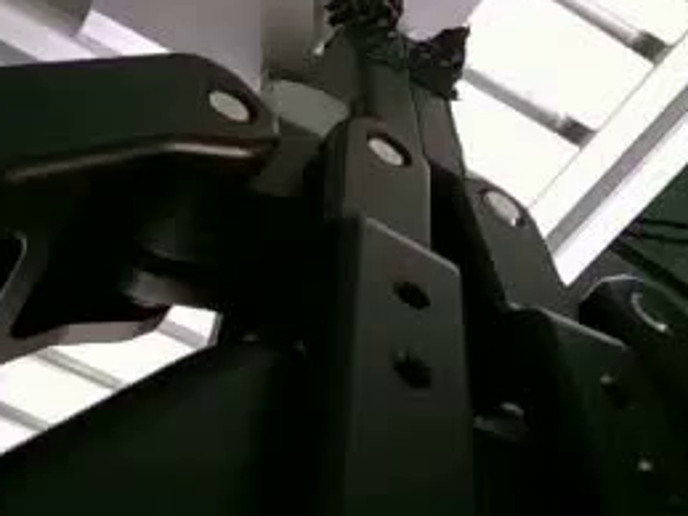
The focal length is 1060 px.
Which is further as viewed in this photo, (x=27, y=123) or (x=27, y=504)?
(x=27, y=123)

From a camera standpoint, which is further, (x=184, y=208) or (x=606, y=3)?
(x=606, y=3)

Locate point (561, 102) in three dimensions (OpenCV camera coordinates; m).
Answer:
(0.076, -0.055, 0.370)

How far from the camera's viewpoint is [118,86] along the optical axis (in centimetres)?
10.6

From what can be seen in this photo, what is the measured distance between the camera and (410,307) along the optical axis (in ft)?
0.31

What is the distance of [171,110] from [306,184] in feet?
0.06

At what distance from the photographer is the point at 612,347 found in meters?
0.10

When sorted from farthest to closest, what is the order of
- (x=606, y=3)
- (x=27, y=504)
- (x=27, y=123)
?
1. (x=606, y=3)
2. (x=27, y=123)
3. (x=27, y=504)

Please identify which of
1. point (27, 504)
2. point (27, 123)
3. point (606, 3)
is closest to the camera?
point (27, 504)

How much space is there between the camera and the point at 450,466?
78 mm

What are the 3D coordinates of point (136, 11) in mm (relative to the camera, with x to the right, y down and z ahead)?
(-68, -81, 338)

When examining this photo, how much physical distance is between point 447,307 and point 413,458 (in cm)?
2.2

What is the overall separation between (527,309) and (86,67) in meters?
0.05

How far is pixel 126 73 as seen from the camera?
0.11 m

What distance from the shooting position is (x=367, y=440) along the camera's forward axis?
0.247 feet

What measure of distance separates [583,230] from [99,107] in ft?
1.06

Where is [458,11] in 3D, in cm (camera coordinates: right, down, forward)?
(3.7, -8.0, 34.1)

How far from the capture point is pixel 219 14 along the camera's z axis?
0.34 meters

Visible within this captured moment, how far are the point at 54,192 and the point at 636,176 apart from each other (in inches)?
12.74

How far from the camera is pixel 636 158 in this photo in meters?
0.39

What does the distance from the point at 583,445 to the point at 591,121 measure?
0.30 m

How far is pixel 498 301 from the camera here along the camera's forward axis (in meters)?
0.11
